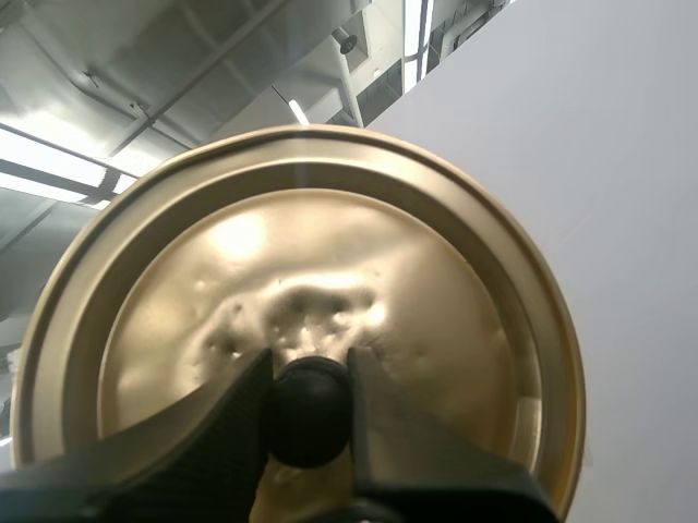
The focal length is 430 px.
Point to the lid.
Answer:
(328, 251)

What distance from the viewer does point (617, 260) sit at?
0.337 m

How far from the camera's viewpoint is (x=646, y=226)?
1.094ft

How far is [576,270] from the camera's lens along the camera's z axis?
344 mm

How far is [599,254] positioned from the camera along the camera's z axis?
0.341 m

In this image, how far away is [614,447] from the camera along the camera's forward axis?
1.005 feet

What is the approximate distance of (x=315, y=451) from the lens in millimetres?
110
